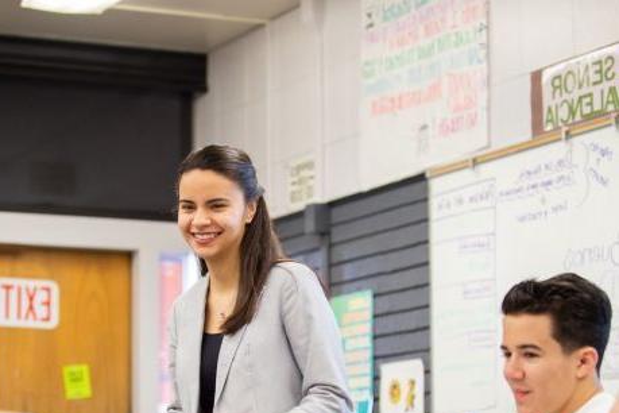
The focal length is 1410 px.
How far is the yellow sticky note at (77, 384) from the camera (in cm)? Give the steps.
Opposite edges: (77, 363), (77, 400)
True size ≈ 16.9 cm
Apparent size = 400 − 363 = 37 px
Depth = focal length × true size / apparent size = 1410 × 16.9 / 37 = 644.0 cm
